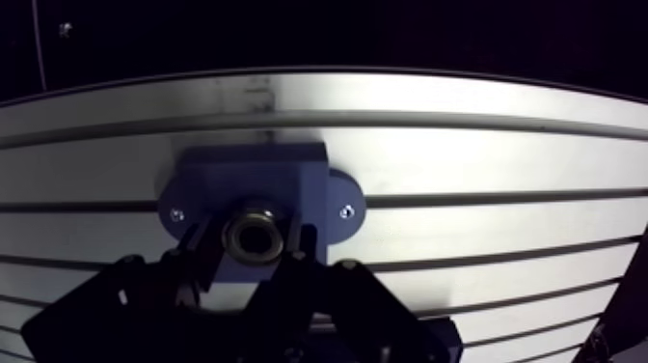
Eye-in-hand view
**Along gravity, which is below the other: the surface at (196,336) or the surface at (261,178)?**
The surface at (261,178).

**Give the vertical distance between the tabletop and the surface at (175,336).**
12.4 cm.

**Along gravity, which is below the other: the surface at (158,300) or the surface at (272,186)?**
The surface at (272,186).

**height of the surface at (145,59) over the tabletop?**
0.0 cm.

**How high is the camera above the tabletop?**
18.6 cm.

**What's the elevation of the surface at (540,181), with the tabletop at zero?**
0.0 cm.

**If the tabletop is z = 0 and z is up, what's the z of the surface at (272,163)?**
2.4 cm.

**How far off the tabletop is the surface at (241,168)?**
2.4 cm.

